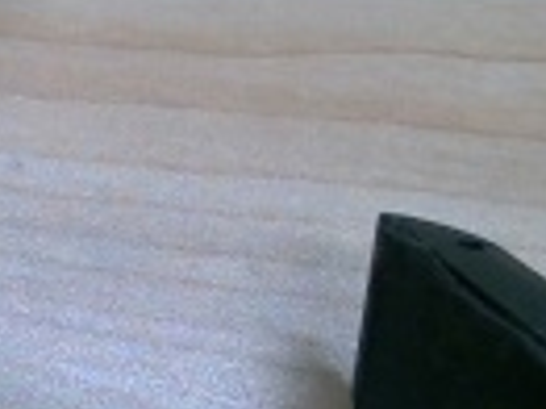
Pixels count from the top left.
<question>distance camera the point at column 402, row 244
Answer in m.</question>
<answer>I'd say 0.092 m.</answer>
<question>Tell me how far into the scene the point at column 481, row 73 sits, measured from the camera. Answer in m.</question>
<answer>0.147 m or so.</answer>
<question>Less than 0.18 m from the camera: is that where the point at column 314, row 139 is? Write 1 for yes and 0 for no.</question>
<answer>1</answer>
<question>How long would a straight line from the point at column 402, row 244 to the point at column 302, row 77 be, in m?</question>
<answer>It comes to 0.052 m.</answer>
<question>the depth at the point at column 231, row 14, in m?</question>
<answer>The point at column 231, row 14 sits about 0.142 m away.</answer>
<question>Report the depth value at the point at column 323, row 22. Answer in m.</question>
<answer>Roughly 0.145 m.</answer>
